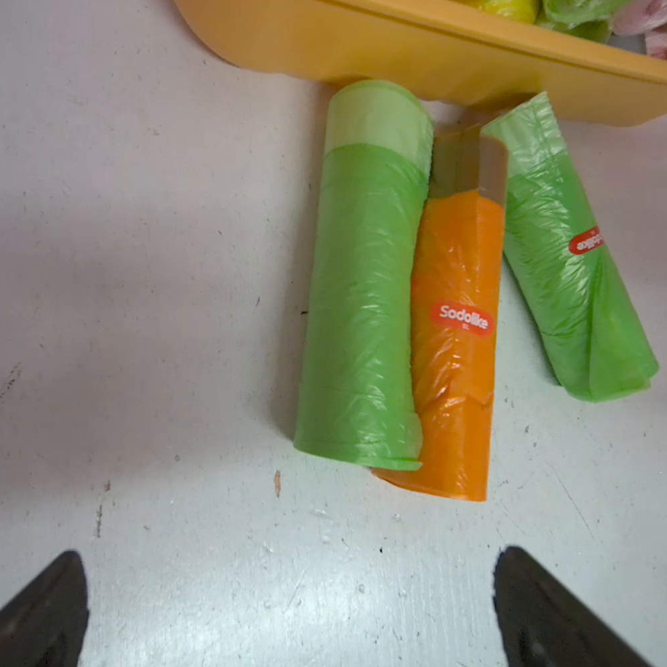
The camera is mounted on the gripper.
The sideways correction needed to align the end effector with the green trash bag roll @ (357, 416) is 3 cm to the right.
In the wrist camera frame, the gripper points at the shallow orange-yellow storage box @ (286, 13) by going up.
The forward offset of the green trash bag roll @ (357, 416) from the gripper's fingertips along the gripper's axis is 7 cm.
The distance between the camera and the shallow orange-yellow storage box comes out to 15 cm.
